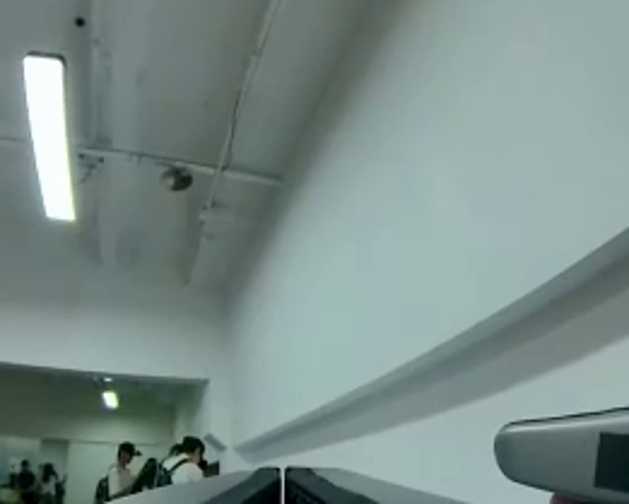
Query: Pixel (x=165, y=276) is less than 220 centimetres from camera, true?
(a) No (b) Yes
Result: a
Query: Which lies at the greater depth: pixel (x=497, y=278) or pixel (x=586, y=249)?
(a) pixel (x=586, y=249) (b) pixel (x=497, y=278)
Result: b
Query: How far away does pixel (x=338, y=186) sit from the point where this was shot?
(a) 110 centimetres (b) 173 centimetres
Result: b
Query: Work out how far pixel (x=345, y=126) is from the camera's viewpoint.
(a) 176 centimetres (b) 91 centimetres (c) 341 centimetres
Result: a
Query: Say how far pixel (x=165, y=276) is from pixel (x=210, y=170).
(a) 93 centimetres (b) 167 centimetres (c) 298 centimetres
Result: b
